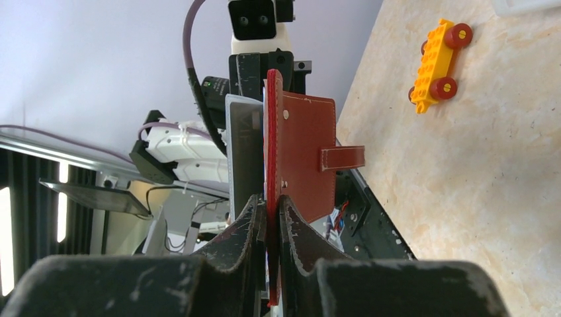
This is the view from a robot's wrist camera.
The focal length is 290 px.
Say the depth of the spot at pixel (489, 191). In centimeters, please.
25.9 centimeters.

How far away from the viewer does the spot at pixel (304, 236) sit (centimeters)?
8.9 centimeters.

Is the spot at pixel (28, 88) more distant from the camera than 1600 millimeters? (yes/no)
No.

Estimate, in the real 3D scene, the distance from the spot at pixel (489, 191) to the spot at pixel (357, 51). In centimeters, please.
58.6 centimeters.

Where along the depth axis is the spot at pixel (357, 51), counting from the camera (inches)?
29.6 inches.

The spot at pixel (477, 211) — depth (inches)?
10.5 inches.

